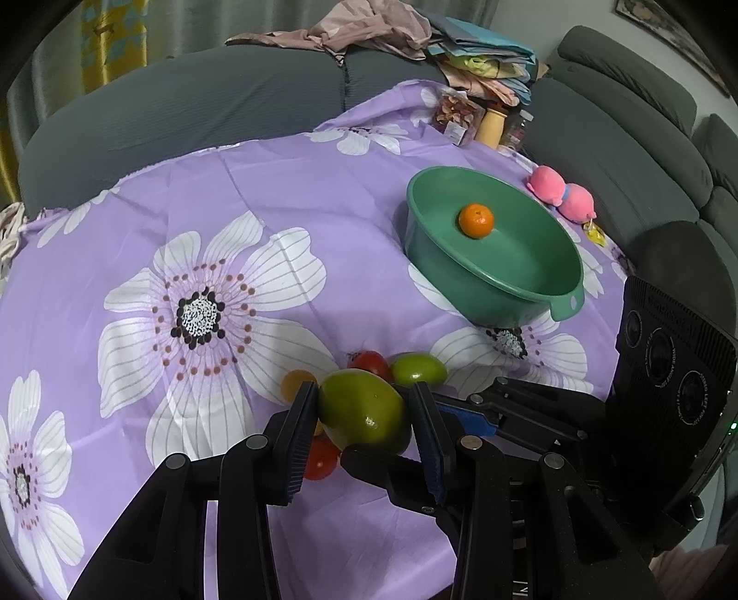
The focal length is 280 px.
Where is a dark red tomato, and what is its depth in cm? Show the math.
Position in the image: (370, 361)
Opposite edges: (354, 356), (390, 369)
Size in the image = sqrt((390 - 354)**2 + (369 - 356)**2) = 38 px
Actual size ~ 2.9 cm
Depth = focal length * actual size / size in the image = 280 * 2.9 / 38 = 21.4 cm
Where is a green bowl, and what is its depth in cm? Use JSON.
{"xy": [501, 282], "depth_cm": 19.5}
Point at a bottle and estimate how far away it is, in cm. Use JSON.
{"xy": [513, 136], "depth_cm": 60.6}
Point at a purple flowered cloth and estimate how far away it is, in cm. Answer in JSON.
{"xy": [160, 309], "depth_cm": 19.6}
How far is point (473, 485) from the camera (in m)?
0.063
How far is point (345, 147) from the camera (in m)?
0.437
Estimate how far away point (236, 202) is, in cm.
30.2
